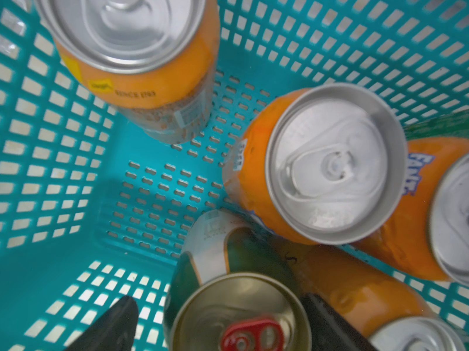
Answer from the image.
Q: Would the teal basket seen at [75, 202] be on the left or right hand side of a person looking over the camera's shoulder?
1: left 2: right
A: 1
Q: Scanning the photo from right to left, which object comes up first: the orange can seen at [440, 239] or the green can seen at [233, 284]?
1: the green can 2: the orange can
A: 2
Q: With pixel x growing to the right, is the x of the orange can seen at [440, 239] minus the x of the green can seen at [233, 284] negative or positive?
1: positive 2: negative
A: 1
